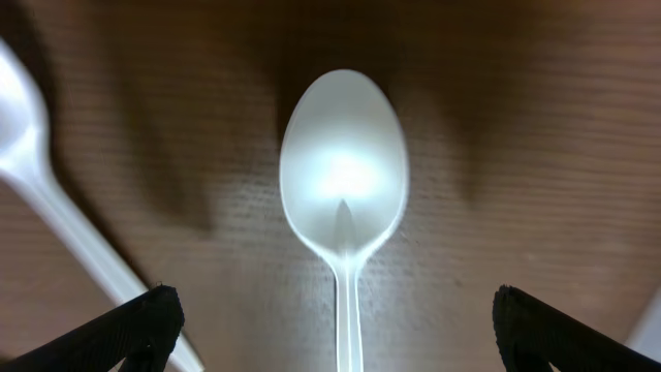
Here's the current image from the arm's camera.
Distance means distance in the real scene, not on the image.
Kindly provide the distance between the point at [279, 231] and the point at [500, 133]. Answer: It comes to 79 millimeters.
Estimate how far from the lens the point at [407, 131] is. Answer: I'd say 103 millimeters.
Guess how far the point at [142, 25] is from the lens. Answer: That's 86 millimeters.
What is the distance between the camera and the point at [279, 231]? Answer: 116 millimeters from the camera.
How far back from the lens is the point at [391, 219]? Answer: 108 millimeters, roughly.
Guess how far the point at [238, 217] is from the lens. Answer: Roughly 112 millimeters from the viewpoint.
